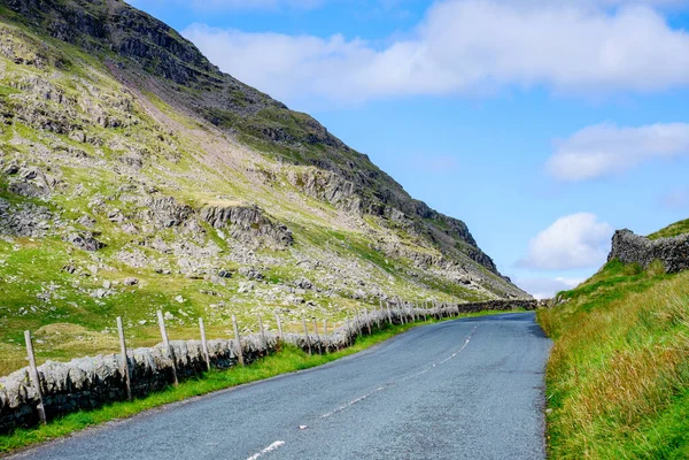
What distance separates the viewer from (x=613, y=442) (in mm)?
7910

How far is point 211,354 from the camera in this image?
2433 cm

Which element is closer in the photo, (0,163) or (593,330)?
(593,330)

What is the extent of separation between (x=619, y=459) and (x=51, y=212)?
77.0m

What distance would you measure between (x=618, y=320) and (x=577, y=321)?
40.4 feet

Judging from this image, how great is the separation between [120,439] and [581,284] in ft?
156

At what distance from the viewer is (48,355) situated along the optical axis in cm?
3341

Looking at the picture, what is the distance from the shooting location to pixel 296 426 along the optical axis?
42.7 ft

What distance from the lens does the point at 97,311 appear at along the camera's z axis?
52531 mm

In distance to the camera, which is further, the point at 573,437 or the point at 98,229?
the point at 98,229

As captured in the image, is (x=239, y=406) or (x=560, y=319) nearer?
(x=239, y=406)

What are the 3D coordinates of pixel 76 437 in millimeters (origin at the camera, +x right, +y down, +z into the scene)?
(-6703, 5181, 13648)

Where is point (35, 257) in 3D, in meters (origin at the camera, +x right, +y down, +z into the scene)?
(-33.92, 2.96, 59.84)

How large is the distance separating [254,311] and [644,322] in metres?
48.4

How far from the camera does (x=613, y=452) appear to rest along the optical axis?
759cm

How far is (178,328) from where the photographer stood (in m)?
51.3

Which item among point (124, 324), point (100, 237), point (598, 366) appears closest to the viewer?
point (598, 366)

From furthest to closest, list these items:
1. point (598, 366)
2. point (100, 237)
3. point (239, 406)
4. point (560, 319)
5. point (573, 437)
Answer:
point (100, 237), point (560, 319), point (239, 406), point (598, 366), point (573, 437)

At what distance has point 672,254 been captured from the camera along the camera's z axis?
3194 cm

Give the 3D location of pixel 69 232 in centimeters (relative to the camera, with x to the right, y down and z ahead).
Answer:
(-3431, 36, 6812)

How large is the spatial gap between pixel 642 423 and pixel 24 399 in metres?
14.2

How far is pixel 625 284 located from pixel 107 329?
41.1 meters

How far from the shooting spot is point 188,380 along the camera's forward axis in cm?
2192
